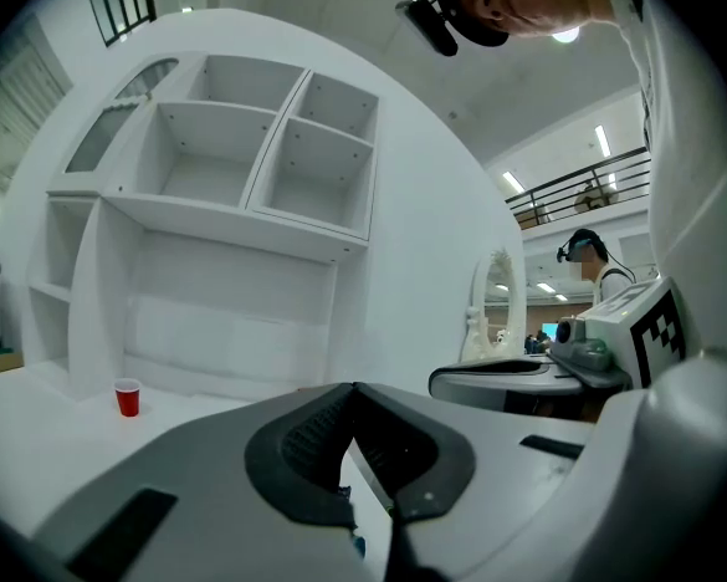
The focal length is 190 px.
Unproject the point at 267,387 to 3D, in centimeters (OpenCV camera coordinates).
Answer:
(-34.0, 34.8, 57.7)

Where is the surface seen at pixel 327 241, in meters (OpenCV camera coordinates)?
(-0.100, -0.138, 0.507)

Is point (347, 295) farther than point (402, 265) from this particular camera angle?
No

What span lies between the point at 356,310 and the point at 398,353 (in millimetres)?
394

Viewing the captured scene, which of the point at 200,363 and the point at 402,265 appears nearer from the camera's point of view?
the point at 200,363

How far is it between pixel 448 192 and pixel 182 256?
151.3 cm

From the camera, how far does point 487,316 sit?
1.156 meters

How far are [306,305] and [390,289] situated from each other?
0.371 metres

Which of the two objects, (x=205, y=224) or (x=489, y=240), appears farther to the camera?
(x=489, y=240)

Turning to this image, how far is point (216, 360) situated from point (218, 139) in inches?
31.19

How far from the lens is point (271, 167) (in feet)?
1.523

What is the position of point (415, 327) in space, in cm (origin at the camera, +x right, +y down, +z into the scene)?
(25.0, 17.4, 87.3)

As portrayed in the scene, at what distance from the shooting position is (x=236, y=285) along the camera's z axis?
1.946 feet

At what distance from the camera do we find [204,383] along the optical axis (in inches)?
18.96

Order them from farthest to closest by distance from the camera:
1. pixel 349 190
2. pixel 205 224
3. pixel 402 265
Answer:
pixel 402 265
pixel 349 190
pixel 205 224

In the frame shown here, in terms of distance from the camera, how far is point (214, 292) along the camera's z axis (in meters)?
0.552

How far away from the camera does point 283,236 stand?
475 millimetres

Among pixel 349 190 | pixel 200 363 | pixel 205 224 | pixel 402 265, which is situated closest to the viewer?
pixel 205 224

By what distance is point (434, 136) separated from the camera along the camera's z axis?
48.71 inches

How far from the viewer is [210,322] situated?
53.2 cm

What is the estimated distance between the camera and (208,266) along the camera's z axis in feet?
1.814

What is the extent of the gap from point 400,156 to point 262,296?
3.570ft

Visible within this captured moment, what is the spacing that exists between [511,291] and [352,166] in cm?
146.1
